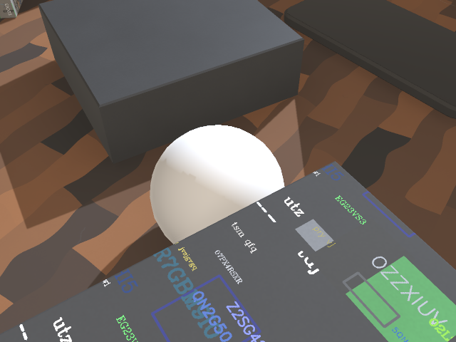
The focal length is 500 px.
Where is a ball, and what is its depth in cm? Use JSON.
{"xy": [210, 179], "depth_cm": 18.2}
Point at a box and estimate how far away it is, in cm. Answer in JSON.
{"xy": [169, 65], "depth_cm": 25.4}
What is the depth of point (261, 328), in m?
0.098
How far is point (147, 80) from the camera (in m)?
0.245
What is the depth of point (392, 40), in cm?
32.5
